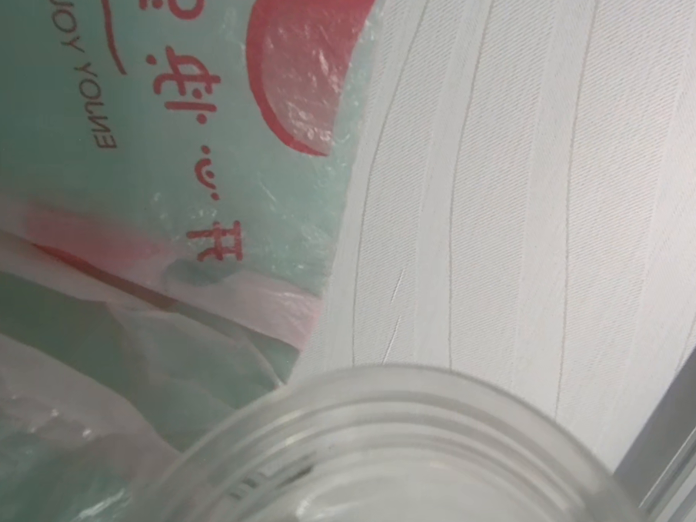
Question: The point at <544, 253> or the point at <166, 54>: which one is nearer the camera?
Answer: point at <166, 54>

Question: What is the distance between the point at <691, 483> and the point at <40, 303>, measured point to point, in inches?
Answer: 19.5

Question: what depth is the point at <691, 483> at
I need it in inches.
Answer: 16.4

